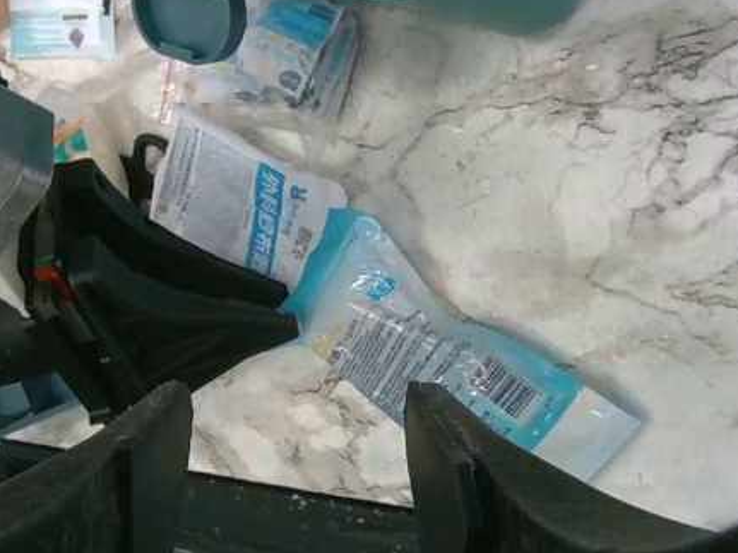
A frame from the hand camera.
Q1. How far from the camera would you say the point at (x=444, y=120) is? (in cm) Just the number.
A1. 31.0

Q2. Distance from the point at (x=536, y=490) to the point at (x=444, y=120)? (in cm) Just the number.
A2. 24.5

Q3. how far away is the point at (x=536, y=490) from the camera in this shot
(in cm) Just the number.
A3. 8.5

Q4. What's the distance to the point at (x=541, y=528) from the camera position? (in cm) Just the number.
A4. 6.8

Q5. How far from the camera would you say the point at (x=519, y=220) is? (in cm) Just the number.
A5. 30.0

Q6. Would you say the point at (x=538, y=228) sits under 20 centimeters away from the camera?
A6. no

